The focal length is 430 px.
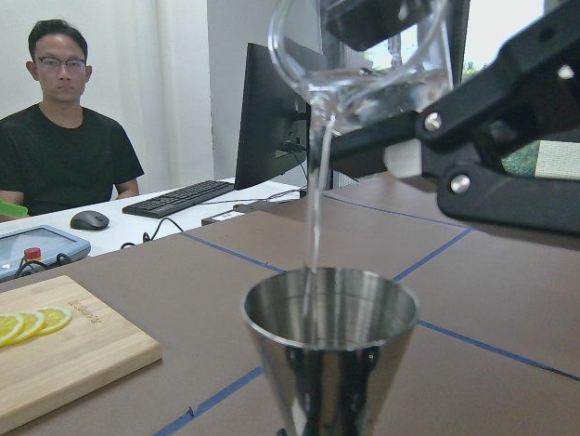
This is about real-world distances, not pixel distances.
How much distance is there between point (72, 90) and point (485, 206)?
165.9 centimetres

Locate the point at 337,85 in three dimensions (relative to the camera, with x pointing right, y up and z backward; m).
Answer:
(0.014, 0.040, -0.131)

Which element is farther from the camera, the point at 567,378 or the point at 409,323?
the point at 567,378

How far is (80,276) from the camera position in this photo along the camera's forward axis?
61.6 cm

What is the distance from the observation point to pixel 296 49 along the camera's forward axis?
131 millimetres

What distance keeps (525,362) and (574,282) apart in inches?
10.37

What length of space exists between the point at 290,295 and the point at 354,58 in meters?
0.140

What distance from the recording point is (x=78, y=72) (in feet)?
4.890

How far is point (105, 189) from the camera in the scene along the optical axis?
1.650 m

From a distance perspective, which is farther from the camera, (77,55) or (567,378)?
(77,55)

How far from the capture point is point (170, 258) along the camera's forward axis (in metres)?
0.685

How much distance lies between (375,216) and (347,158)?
80.5cm

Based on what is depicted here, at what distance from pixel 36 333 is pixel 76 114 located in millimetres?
1333

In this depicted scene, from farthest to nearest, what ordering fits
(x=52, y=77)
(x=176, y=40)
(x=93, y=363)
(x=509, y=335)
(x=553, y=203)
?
(x=176, y=40)
(x=52, y=77)
(x=509, y=335)
(x=93, y=363)
(x=553, y=203)

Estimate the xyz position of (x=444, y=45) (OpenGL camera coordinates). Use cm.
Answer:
(4.6, 5.2, -12.9)

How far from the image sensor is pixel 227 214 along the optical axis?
1045mm

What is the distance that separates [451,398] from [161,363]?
0.274 m

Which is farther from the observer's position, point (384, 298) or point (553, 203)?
point (384, 298)

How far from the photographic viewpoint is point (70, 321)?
465mm

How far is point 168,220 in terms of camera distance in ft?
4.008

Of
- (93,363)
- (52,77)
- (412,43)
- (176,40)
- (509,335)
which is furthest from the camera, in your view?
(176,40)

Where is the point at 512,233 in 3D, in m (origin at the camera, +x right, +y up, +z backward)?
(0.051, -0.004, -0.098)

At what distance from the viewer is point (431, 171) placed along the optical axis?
0.385 ft
